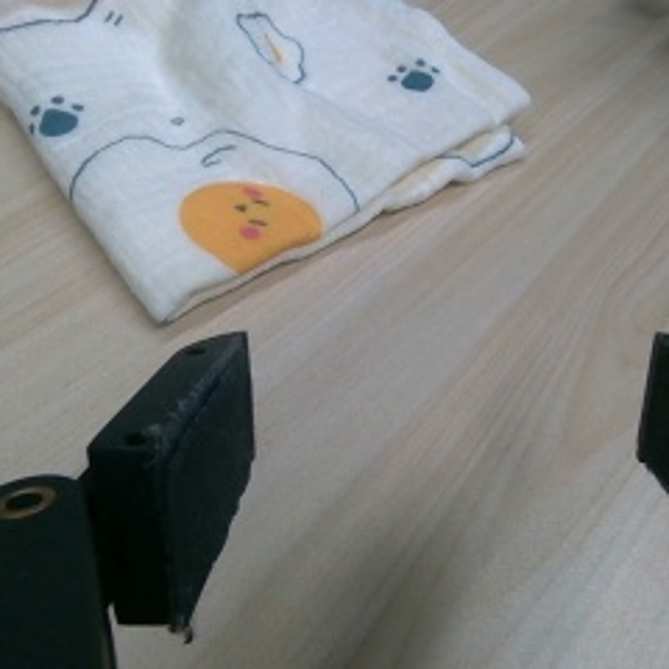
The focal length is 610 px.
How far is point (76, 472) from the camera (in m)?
0.128
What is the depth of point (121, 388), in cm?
14.1
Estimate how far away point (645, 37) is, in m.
0.302
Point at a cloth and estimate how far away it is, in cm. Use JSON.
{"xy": [238, 124], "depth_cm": 18.3}
